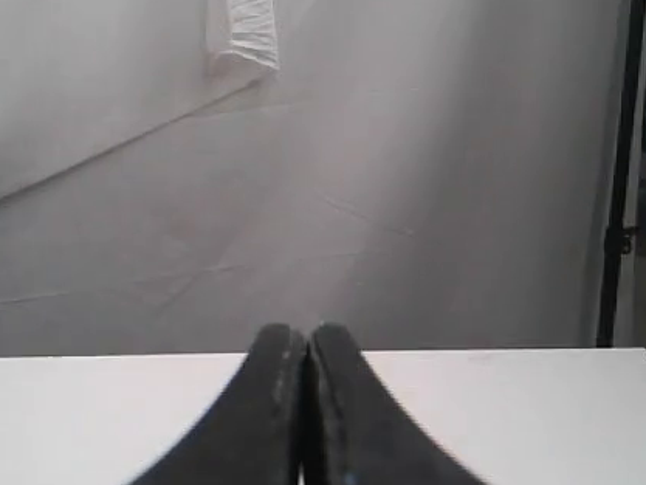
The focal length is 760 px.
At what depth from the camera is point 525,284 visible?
1.103 metres

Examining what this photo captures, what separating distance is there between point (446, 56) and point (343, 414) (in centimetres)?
94.9

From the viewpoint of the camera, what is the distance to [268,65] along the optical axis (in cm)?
99.3

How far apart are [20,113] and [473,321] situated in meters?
0.696

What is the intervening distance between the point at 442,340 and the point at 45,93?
65.7 cm

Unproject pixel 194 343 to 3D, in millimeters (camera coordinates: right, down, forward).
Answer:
(-193, 151, 1145)

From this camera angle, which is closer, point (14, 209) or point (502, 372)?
point (502, 372)

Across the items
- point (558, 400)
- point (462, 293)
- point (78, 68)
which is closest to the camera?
point (558, 400)

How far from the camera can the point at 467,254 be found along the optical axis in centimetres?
109.0

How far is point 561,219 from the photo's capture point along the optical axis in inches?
41.98

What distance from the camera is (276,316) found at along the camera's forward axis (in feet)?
3.718

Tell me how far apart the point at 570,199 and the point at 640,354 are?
41.9 cm

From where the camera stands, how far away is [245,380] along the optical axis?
0.314 feet

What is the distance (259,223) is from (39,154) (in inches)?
12.50

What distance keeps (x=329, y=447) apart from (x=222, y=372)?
58.6 cm

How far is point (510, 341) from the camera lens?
1134 mm

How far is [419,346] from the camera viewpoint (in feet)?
3.743

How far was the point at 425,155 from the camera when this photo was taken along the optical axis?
1.040 meters

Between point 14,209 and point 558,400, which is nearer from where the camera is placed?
point 558,400

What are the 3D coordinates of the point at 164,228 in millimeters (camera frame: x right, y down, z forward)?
(-226, -20, 1085)

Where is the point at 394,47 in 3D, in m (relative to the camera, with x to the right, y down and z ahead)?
(0.092, -0.253, 0.985)

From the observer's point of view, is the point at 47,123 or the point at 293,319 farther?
the point at 293,319

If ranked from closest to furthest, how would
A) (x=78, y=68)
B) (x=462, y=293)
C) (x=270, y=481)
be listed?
1. (x=270, y=481)
2. (x=78, y=68)
3. (x=462, y=293)
